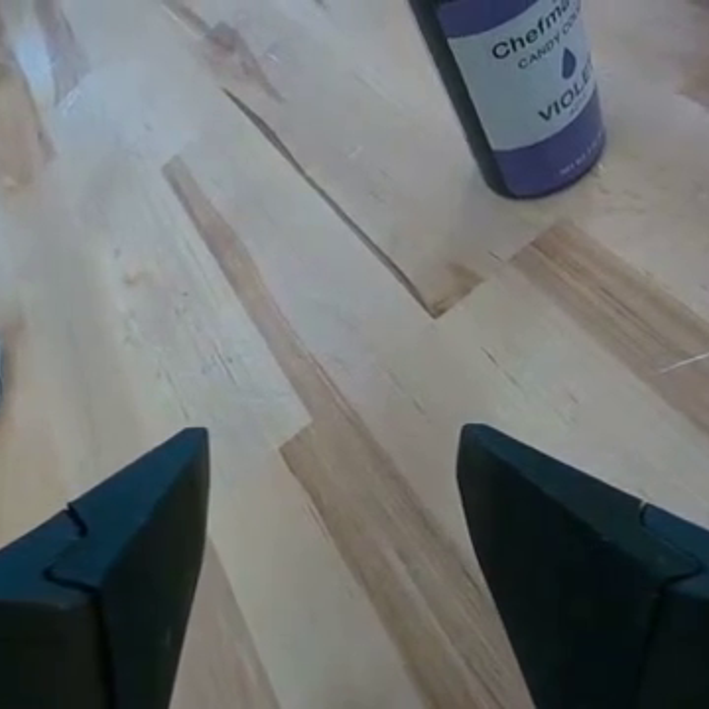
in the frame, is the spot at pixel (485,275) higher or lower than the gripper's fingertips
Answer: higher
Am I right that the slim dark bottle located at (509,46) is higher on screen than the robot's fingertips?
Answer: yes
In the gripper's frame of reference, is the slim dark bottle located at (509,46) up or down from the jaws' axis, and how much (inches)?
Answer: 2.7 inches up
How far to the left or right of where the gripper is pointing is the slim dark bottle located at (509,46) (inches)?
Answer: 1.5 inches to the right
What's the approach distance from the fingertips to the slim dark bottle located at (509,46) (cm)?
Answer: 5.5 centimeters
